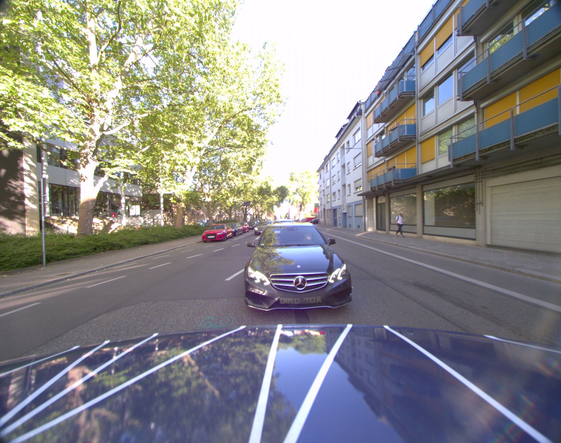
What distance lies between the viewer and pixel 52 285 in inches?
238

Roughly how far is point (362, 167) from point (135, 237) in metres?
21.1

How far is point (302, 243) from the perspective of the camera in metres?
5.49

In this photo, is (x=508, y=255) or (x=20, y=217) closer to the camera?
(x=508, y=255)

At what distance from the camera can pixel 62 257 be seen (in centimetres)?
823

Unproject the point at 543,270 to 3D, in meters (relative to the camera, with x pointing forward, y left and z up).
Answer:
(5.81, -7.39, -1.37)

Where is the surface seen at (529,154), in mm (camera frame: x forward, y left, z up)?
(6964, -8393, 2250)

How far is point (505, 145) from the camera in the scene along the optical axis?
670 centimetres

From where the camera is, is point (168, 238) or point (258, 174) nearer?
point (168, 238)

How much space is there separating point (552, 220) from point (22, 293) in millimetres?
15779

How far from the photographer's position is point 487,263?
688cm

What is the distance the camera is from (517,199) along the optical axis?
7689 millimetres

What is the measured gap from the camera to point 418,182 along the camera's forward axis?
488 inches

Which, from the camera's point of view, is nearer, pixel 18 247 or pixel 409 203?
pixel 18 247

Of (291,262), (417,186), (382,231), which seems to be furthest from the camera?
(382,231)

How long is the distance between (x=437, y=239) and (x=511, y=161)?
5.15 m

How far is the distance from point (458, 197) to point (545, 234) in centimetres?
1158

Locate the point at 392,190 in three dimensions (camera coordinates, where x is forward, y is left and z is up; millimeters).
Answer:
(15913, -8645, 2412)

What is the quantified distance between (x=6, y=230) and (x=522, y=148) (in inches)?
981

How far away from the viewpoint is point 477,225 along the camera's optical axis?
9.11 metres

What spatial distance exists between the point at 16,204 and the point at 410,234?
84.2 ft

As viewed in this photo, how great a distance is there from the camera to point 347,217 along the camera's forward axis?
90.9ft

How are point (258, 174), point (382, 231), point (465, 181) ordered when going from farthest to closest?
point (258, 174), point (382, 231), point (465, 181)
